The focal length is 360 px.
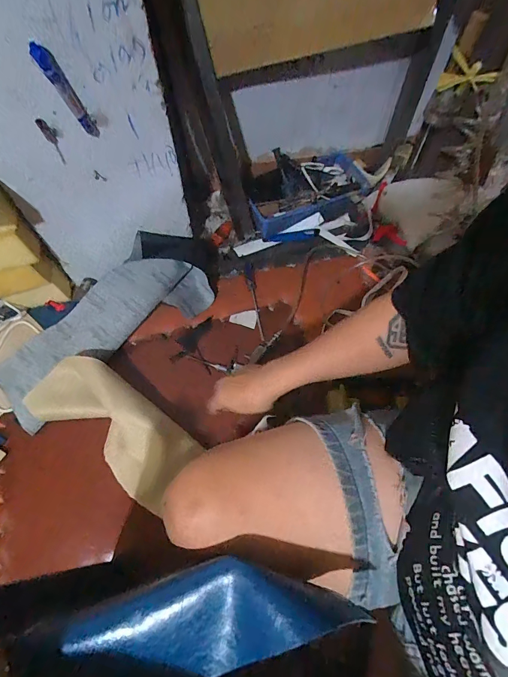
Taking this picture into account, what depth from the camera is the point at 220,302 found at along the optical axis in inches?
34.61

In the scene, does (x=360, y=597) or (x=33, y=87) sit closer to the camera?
(x=360, y=597)

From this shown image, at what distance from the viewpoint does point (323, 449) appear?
1.329 feet

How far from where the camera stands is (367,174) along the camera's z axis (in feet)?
3.303

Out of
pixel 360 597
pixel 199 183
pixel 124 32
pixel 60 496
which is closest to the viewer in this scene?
pixel 360 597

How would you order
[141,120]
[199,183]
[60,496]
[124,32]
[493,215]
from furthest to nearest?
[199,183]
[60,496]
[141,120]
[124,32]
[493,215]

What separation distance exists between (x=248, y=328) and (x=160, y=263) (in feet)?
0.839

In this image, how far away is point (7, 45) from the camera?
490 mm

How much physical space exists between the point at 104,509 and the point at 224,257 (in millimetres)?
621

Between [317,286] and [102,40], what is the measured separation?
2.113 feet

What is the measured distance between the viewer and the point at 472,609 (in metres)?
0.283

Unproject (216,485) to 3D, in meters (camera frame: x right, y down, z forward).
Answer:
(-0.039, 0.153, 0.376)

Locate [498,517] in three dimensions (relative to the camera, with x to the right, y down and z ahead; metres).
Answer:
(0.184, 0.135, 0.272)

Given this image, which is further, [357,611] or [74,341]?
[74,341]

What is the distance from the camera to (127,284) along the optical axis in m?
0.847

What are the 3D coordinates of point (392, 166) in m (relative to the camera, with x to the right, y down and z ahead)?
(0.388, -0.484, 1.016)

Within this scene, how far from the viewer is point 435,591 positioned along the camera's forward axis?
12.71 inches

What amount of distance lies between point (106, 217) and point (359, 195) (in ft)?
2.131

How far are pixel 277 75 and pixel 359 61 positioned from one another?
180 mm

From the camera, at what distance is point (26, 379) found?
2.537 ft

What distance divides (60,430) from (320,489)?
594 millimetres

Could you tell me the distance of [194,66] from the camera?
673 mm
